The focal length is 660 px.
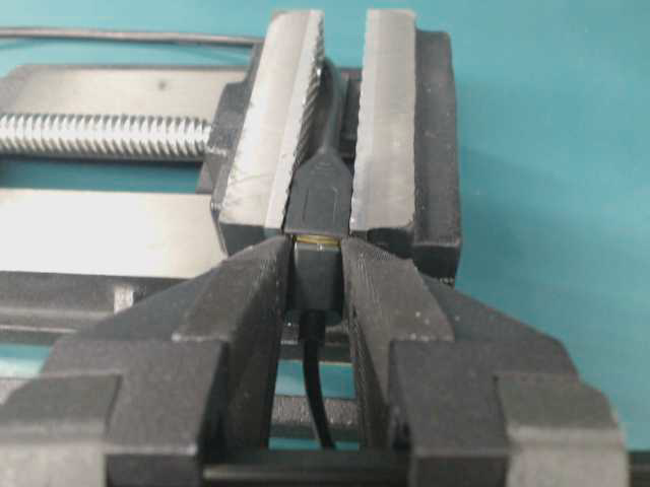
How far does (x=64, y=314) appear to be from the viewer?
23.9 cm

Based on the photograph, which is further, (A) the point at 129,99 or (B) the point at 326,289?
(A) the point at 129,99

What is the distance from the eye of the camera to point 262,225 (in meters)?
0.195

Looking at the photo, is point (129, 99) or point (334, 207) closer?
point (334, 207)

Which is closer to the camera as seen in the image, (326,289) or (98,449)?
(98,449)

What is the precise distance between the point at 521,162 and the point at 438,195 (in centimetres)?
11.9

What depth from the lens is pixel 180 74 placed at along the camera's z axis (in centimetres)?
32.5

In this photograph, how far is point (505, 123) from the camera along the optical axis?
33.0cm

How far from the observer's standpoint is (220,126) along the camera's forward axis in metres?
0.240

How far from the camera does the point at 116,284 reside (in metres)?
0.228

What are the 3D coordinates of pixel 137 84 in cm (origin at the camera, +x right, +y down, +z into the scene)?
(-8.9, -8.2, 32.2)

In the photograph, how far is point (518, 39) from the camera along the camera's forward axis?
0.379 metres

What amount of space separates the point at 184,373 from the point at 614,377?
0.638 feet

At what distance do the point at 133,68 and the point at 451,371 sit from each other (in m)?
0.296

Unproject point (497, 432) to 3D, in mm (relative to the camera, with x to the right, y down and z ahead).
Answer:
(18, 19, 69)

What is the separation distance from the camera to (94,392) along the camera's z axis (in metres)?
0.074

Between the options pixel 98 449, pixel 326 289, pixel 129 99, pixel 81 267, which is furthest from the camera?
pixel 129 99

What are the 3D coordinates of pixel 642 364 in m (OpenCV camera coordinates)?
(0.113, 0.040, 0.232)

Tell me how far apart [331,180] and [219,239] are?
0.143ft

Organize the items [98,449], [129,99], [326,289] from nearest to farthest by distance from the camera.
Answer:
[98,449] < [326,289] < [129,99]

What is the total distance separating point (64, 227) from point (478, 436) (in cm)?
20.8

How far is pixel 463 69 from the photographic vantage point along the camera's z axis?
0.363 metres

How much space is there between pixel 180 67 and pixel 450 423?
296mm
